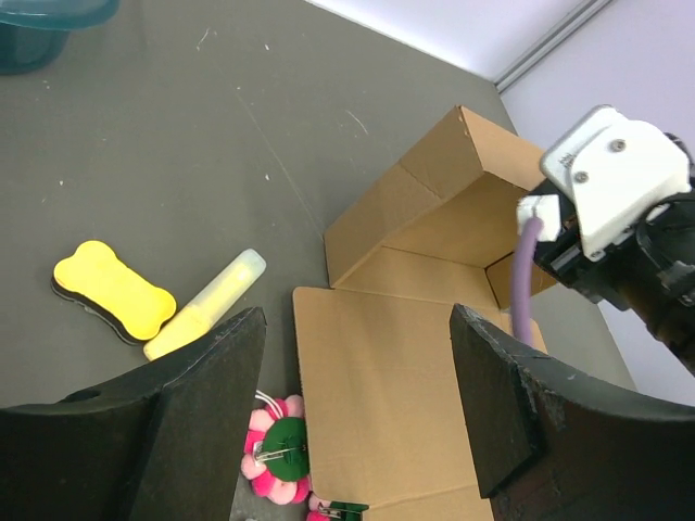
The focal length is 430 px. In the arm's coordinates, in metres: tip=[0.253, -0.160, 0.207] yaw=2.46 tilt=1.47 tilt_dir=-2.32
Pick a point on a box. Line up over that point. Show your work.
Box: pixel (426, 241)
Going straight down, the gripper lands at: (192, 417)
Offset right in the image ≈ 0.198 m
Offset up in the image ≈ 0.206 m
Image right, in the arm's axes = (cos(yaw), sin(yaw)) = (cos(2.46), sin(2.46)) = (-0.777, 0.630)
Image up, in the arm's axes = (-sin(yaw), cos(yaw)) = (-0.630, -0.777)
Move = offset right × image right + offset up × image up = 0.198 × (-0.777, 0.630) + 0.206 × (-0.630, -0.777) = (-0.284, -0.035) m
Target = tip + move = (0.253, -0.160) + (-0.284, -0.035) = (-0.031, -0.195) m
Length of the move = √((-0.284)² + (-0.035)²) = 0.286 m
Lined up already (within 0.02 m)? 0.286 ≥ 0.02, so no
